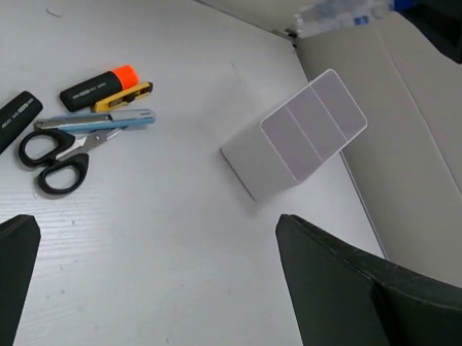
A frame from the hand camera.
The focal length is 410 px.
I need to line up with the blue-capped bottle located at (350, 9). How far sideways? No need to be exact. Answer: Compared with the fingertips, the blue-capped bottle located at (350, 9) sits off to the side by 18 cm to the right.
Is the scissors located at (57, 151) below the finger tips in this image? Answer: No.
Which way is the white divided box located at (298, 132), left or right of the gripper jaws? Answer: Relative to my fingers, the white divided box located at (298, 132) is on my right.
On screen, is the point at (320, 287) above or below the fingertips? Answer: In the shot, the point at (320, 287) is below the fingertips.
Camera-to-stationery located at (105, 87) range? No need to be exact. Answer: The camera depth at the stationery located at (105, 87) is 43 cm.
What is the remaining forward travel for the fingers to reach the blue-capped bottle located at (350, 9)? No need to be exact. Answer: Ignoring sideways offset, the blue-capped bottle located at (350, 9) is ahead of the fingertips along the approach axis by 30 cm.
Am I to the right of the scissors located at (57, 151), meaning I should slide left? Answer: Yes.
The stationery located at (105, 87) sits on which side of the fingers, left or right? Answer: In this image, the stationery located at (105, 87) sits on the gripper's left.
